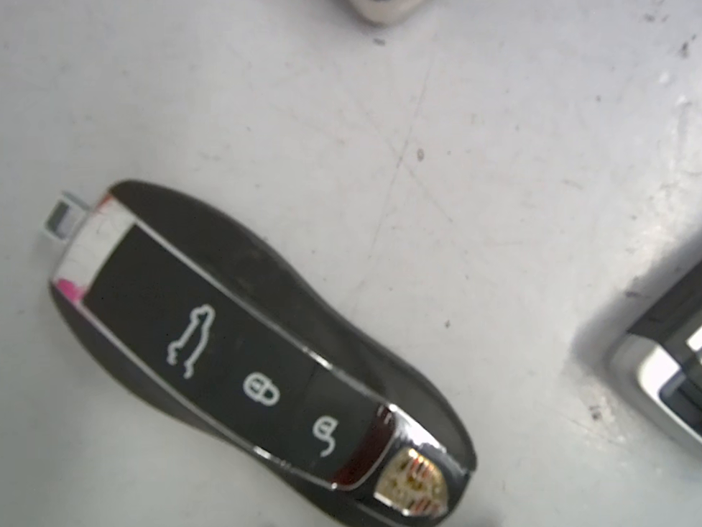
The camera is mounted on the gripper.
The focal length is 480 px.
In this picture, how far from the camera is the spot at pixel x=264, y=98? 9 centimetres
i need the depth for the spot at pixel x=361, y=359 8 centimetres
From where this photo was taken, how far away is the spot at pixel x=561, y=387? 9 centimetres
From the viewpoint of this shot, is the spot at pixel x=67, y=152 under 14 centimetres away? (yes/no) yes
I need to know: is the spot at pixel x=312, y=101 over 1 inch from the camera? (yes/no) yes
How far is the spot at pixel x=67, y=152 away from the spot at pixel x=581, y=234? 10 centimetres
